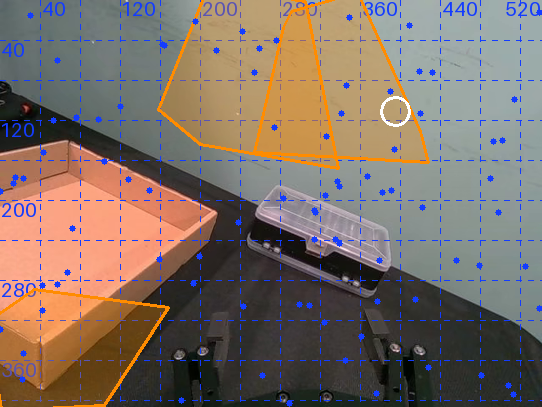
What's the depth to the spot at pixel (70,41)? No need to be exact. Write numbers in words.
Eighty-one centimetres

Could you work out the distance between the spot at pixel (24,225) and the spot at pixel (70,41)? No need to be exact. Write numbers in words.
Seventy-two centimetres

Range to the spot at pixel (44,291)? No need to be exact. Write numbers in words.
Twenty-five centimetres

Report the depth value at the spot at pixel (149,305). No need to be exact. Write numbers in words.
Twenty-seven centimetres

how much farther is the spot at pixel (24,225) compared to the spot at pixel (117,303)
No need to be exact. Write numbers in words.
Seven centimetres

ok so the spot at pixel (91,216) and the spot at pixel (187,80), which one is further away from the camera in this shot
The spot at pixel (187,80)

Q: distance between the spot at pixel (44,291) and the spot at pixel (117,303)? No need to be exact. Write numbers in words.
Seven centimetres

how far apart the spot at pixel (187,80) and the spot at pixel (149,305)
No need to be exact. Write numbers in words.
Sixty centimetres

